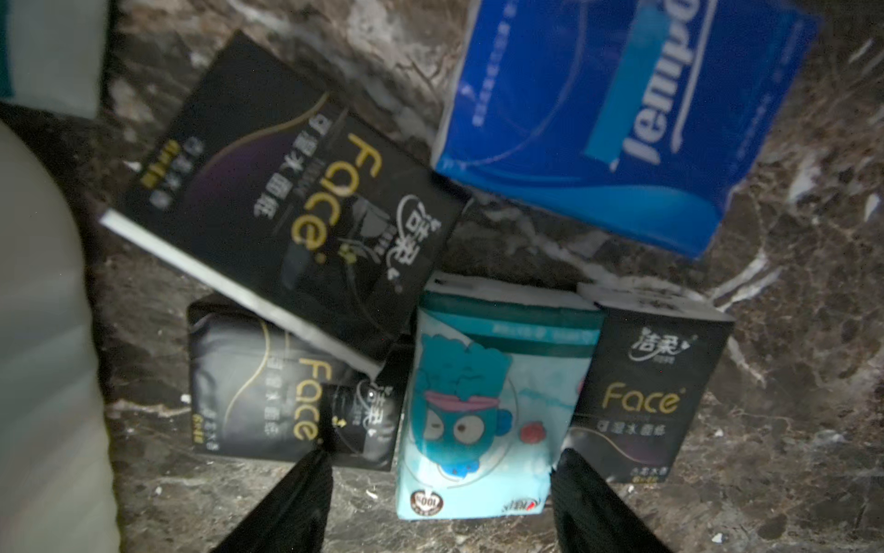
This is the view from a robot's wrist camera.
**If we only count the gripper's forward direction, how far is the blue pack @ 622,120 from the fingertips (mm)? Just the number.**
14

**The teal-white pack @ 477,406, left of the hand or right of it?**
right

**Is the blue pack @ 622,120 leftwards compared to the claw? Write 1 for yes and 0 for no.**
0

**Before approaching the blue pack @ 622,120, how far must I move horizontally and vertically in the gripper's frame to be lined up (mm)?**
40 right, 87 up

